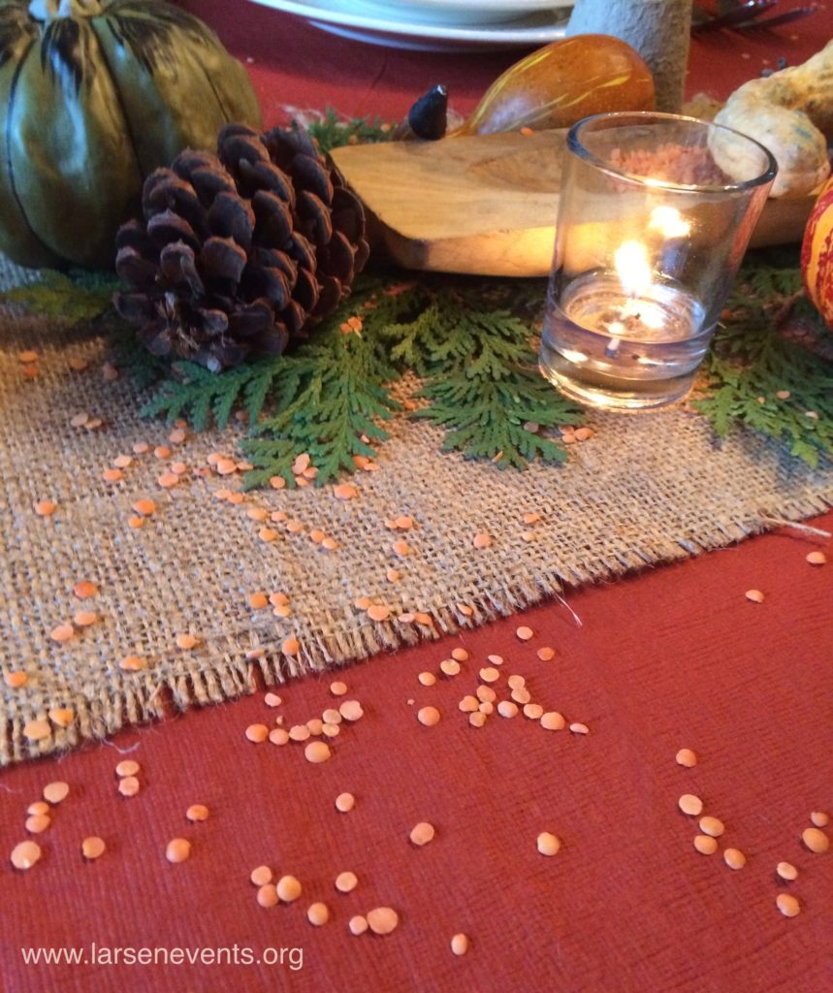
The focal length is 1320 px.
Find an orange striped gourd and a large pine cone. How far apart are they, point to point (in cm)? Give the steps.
Orange striped gourd: pixel (565, 86), depth ≈ 37.7 cm
Large pine cone: pixel (240, 247), depth ≈ 29.4 cm
Offset in the image plane ≈ 10.2 cm
Depth offset = 37.7 - 29.4 = 8.3 cm
Total distance = sqrt(offset in the image plane^2 + depth offset^2) = sqrt(10.2^2 + 8.3^2) = 13.2 cm
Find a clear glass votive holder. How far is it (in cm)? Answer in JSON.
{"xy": [648, 252], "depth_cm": 32.0}
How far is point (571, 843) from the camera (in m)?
0.233
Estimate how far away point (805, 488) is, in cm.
29.4
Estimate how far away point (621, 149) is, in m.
0.318
